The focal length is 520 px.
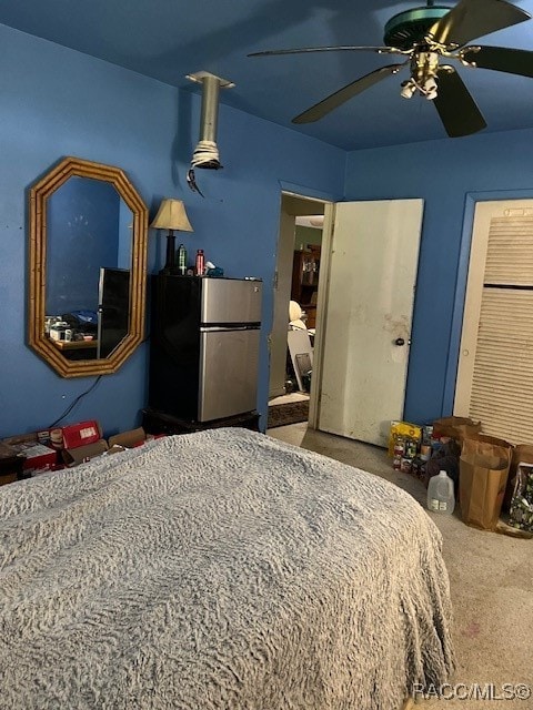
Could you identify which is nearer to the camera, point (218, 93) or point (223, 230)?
point (218, 93)

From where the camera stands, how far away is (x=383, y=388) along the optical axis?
4.21 meters

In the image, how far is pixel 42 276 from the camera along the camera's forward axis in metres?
2.68

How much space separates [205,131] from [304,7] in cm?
102

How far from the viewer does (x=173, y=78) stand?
296 cm

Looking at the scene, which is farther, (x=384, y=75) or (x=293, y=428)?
(x=293, y=428)

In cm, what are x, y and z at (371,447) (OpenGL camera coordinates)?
(87, -77, -428)

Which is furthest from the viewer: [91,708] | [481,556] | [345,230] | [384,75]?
[345,230]

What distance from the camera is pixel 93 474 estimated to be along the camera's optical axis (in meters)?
1.56

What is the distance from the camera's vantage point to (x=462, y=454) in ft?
9.94

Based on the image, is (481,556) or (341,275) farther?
(341,275)

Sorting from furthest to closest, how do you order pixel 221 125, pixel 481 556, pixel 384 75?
pixel 221 125, pixel 481 556, pixel 384 75

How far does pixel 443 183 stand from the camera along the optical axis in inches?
152

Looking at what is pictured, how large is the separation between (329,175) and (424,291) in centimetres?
125

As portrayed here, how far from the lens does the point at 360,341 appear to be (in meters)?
4.32

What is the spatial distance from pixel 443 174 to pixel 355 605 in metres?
3.49

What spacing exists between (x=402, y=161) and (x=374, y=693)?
3759 mm

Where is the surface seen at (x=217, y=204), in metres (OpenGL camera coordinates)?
(-0.33, 1.01, -3.45)

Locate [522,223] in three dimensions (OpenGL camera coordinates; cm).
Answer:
(173, 89, -348)

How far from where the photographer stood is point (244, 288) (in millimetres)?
2980

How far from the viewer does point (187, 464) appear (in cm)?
170

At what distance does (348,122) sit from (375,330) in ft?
5.22

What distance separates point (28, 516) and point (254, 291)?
1.97m
